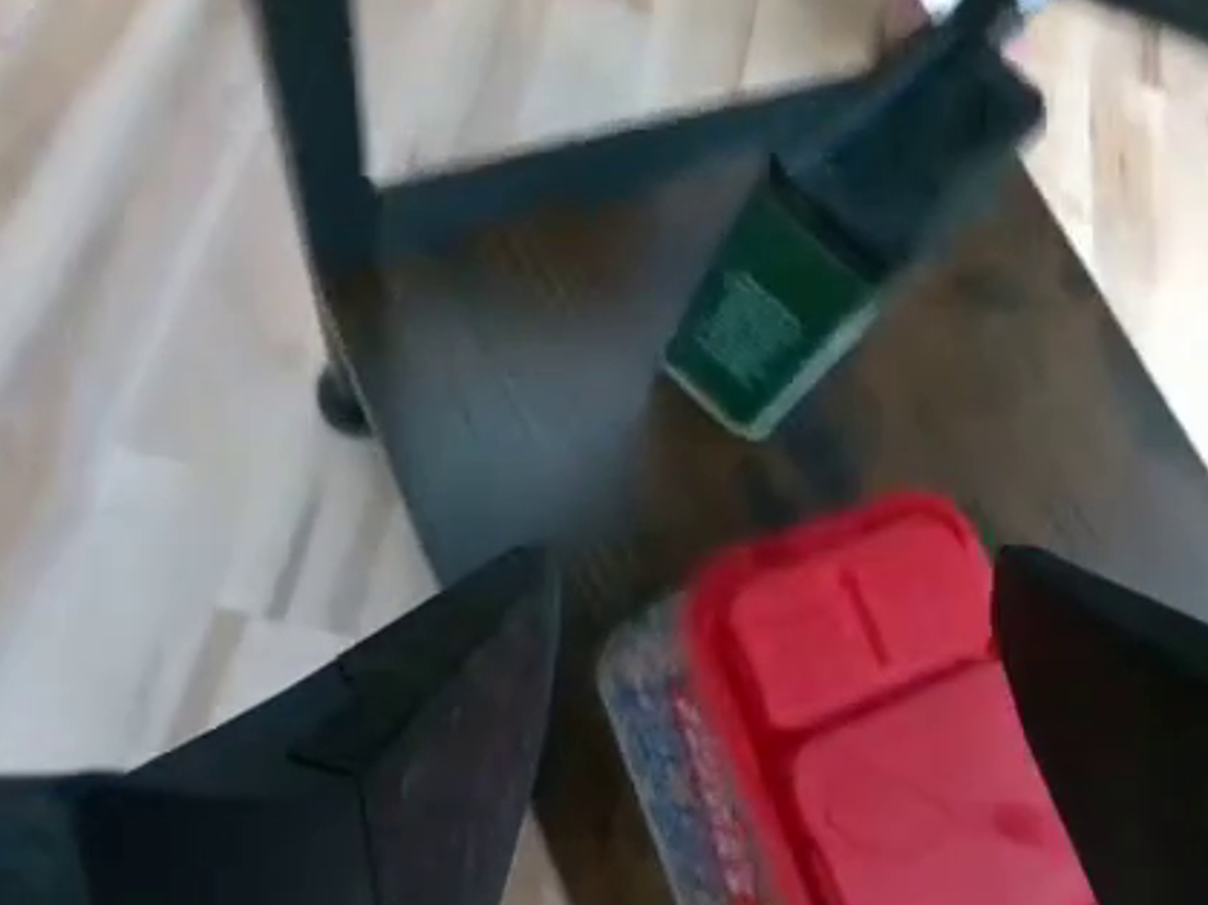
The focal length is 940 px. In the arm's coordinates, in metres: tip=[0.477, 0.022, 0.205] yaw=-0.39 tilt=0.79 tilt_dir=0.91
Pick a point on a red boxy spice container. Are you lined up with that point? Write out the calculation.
Red boxy spice container: pixel (846, 805)
Spot straight below the gripper: (733, 616)
Offset right in the picture: about 0.014 m
Offset up in the picture: about -0.024 m
Picture right, in the arm's axes = (cos(yaw), sin(yaw)) = (cos(-0.39), sin(-0.39)) = (0.925, -0.380)
Picture up, in the arm's axes = (-sin(yaw), cos(yaw)) = (0.380, 0.925)
Move = offset right * picture right + offset up * picture up = 0.014 * (0.925, -0.380) + (-0.024) * (0.380, 0.925) = (0.004, -0.028) m
Goal = tip + move = (0.477, 0.022) + (0.004, -0.028) = (0.481, -0.006) m
Distance to move = sqrt(0.004^2 + (-0.028)^2) = 0.028 m
Lined up (within 0.02 m)? 0.028 >= 0.02, so no
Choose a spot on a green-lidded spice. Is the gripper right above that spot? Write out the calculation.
Green-lidded spice: pixel (782, 304)
Spot straight below the gripper: (733, 616)
Offset right in the picture: about 0.018 m
Offset up in the picture: about 0.065 m
Picture right, in the arm's axes = (cos(yaw), sin(yaw)) = (cos(-0.39), sin(-0.39)) = (0.925, -0.380)
Picture up, in the arm's axes = (-sin(yaw), cos(yaw)) = (0.380, 0.925)
Move = offset right * picture right + offset up * picture up = 0.018 * (0.925, -0.380) + 0.065 * (0.380, 0.925) = (0.041, 0.053) m
Goal = tip + move = (0.477, 0.022) + (0.041, 0.053) = (0.518, 0.075) m
Distance to move = sqrt(0.041^2 + 0.053^2) = 0.067 m
Lined up (within 0.02 m)? 0.067 >= 0.02, so no
